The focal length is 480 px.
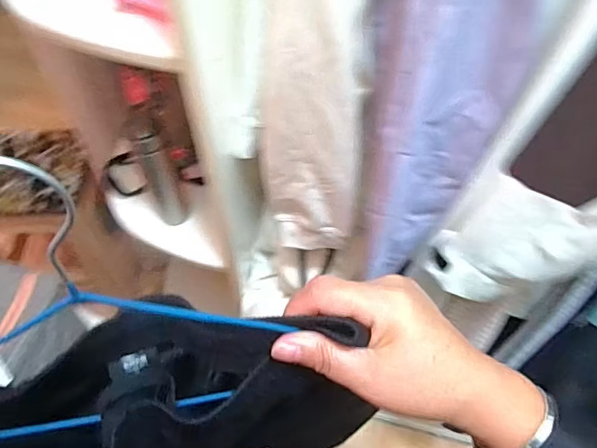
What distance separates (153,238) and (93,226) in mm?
461

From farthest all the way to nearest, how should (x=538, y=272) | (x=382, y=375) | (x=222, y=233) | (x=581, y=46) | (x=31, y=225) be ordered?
(x=31, y=225) > (x=222, y=233) > (x=538, y=272) > (x=581, y=46) > (x=382, y=375)

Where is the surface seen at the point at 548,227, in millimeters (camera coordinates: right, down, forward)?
(256, 4, 487)

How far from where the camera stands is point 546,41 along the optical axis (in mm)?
395

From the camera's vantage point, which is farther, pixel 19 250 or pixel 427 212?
pixel 19 250

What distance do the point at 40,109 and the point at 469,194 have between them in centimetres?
169.9

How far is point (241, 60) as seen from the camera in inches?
22.48

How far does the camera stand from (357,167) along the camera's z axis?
56.3cm

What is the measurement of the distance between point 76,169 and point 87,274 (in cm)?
32.8

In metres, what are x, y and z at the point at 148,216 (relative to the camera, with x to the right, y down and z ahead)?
(-0.285, -0.013, 0.908)

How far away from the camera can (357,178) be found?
577 mm

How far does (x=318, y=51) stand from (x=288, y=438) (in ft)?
2.796

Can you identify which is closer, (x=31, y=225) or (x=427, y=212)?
(x=427, y=212)

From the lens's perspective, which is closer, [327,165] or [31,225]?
[327,165]

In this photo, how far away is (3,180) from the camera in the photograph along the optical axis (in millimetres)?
1122

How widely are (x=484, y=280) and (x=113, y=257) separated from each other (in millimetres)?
1103

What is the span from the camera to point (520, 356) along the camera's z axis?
2.241 feet

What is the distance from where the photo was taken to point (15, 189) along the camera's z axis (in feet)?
3.730

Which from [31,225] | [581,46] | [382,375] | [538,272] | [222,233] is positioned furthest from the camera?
[31,225]

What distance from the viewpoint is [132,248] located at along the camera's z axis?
1.431 m

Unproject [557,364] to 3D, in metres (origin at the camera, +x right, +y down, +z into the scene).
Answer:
(0.397, 0.216, 0.729)

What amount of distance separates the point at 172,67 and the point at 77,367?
0.297 meters

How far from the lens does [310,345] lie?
262 millimetres
